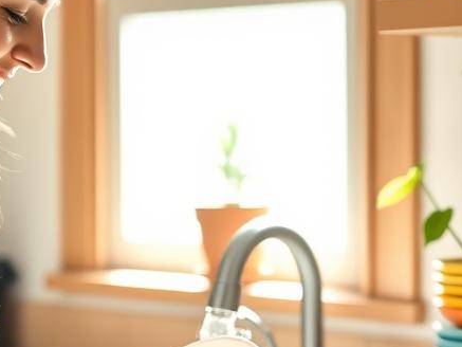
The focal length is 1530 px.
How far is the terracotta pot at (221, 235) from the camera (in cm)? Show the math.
Edge pixels: (247, 206), (247, 281)
Physical size ≈ 12.2 cm
Size in pixels = 281 − 206 = 75 px
Depth = focal length × physical size ÷ size in pixels = 1530 × 12.2 ÷ 75 = 248.9 cm
